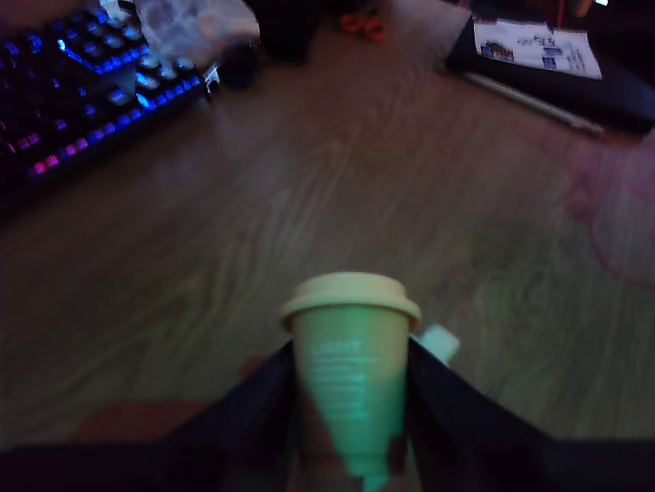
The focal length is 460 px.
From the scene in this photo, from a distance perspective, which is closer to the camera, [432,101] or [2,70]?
[2,70]

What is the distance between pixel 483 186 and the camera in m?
0.384

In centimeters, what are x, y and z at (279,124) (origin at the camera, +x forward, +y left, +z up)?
(40.5, 4.4, 11.0)

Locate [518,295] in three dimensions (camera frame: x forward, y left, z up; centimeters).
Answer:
(31.6, -12.8, -3.1)

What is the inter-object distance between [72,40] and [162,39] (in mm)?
76

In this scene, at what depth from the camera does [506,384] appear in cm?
27.3

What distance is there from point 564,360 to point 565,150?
0.738ft

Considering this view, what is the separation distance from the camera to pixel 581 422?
0.264m

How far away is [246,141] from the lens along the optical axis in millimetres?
385

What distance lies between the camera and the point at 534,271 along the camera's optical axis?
0.332 metres

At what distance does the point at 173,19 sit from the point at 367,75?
193mm

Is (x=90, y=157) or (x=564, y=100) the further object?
(x=564, y=100)

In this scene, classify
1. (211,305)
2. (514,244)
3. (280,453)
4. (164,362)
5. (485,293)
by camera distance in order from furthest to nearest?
(514,244) → (485,293) → (211,305) → (164,362) → (280,453)

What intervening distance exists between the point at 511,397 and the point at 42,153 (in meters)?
0.333

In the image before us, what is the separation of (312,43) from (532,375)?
0.394 meters

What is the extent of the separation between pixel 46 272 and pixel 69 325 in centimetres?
4.3

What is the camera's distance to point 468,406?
0.087 metres

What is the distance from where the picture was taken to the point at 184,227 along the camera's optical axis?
0.320 metres

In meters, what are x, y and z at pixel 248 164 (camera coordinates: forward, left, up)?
(0.368, 0.066, 0.068)

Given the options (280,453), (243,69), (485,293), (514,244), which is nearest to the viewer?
(280,453)

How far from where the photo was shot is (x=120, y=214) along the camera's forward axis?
32.0 cm

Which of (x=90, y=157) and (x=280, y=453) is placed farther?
(x=90, y=157)

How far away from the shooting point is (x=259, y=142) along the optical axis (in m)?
0.386
